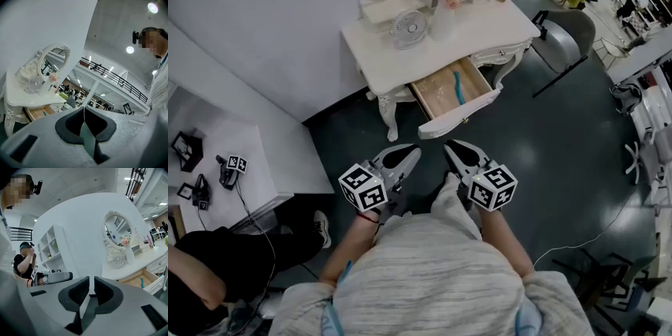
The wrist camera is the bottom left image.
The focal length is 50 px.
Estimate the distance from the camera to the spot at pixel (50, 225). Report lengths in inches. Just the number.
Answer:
50.7
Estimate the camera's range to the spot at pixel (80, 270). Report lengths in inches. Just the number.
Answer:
39.9
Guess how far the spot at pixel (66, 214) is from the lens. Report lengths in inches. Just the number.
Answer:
41.0
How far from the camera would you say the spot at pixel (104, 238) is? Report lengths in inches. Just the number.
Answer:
29.7
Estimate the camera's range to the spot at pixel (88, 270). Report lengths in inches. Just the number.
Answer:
37.3
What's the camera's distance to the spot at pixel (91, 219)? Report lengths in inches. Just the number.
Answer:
32.9
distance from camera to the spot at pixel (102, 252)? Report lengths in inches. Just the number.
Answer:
32.3
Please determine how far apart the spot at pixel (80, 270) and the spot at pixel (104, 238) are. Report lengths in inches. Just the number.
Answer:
31.0
